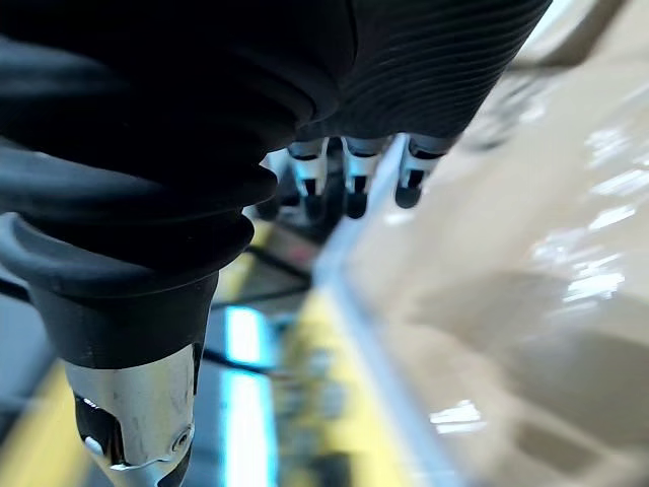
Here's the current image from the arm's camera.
Camera-to-spot at x=632, y=448 range, in inches? No need to be exact. Answer: 4
Would you say the spot at x=92, y=186 sits under 0.66 in away from the camera? Return a boolean. Answer: False
What's the z-distance of the spot at x=33, y=292 from the camera, in inches? No need to be exact. Answer: 2
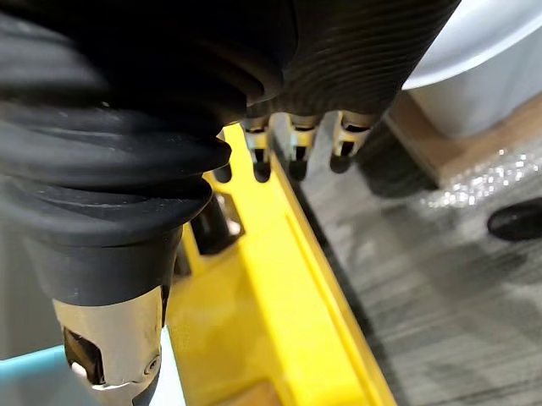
Camera-to-spot at x=389, y=316 range, in inches? No need to be exact. Answer: 22
Would you say the spot at x=467, y=15 sits under 2 in away from the camera? Return a boolean. Answer: False
What's the z-distance of the spot at x=112, y=387 from the camera, in inches? No need to be exact. Answer: 3
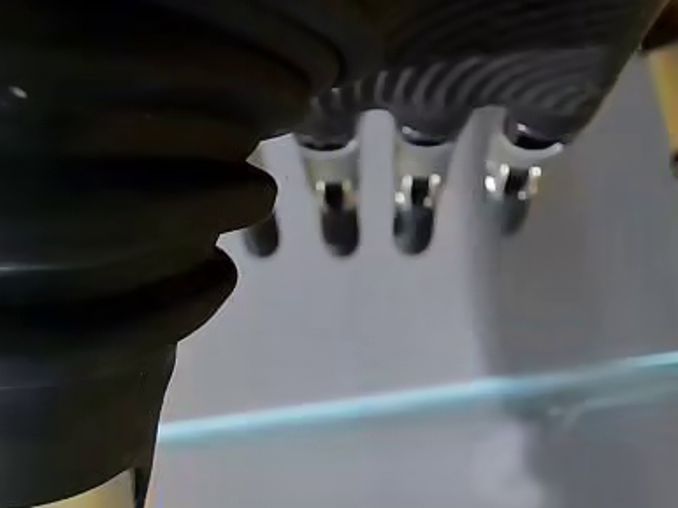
Camera-to-spot at x=592, y=108 range, in inches? No need to be exact. Answer: 4
Would you say the spot at x=406, y=185 sits under 5 in away from the camera? Return a boolean. Answer: False
What's the z-distance of the spot at x=485, y=345 from the camera, in inches? No need to be exact. Answer: 31
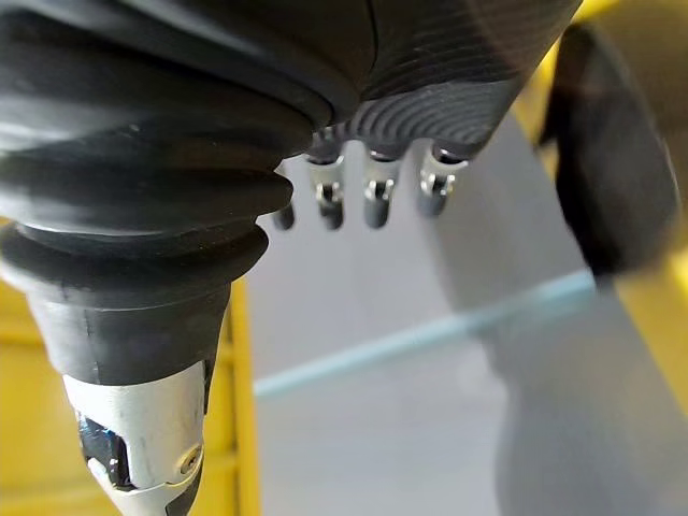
Camera-to-spot at x=145, y=227 range, in inches? No need to be exact. Answer: 2
Would you say the spot at x=169, y=462 sits under 1 in away from the camera? Return a boolean. Answer: False
What's the z-distance of the spot at x=483, y=360 from the camera, in inches? No need to be exact. Answer: 28
